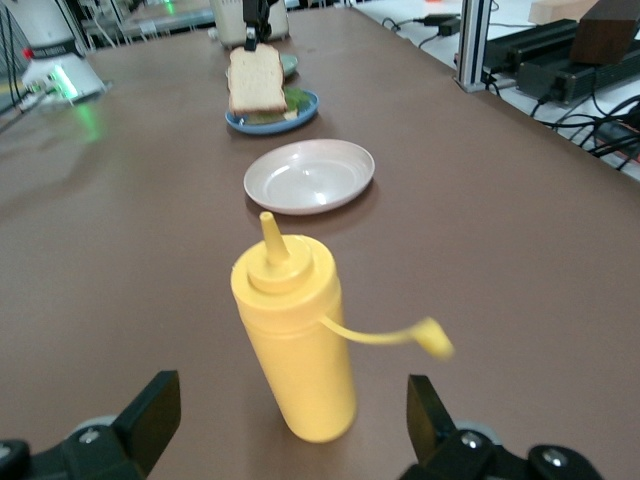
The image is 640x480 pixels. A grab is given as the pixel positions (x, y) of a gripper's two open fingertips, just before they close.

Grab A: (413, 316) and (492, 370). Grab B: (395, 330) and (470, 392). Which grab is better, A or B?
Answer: B

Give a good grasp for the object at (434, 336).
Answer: [[408, 373], [450, 348]]

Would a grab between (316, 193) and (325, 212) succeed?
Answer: Yes

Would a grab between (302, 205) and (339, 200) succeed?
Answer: No

